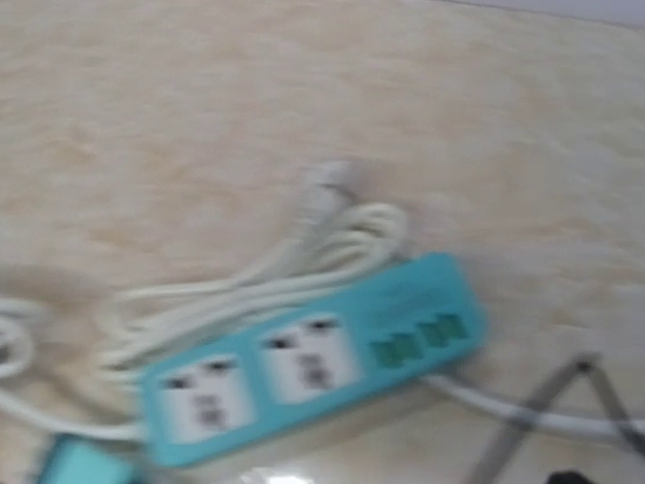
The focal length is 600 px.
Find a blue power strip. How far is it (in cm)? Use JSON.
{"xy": [357, 342], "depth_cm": 25.7}
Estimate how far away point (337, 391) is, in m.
0.248
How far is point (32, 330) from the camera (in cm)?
33.2
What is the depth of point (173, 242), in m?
0.359
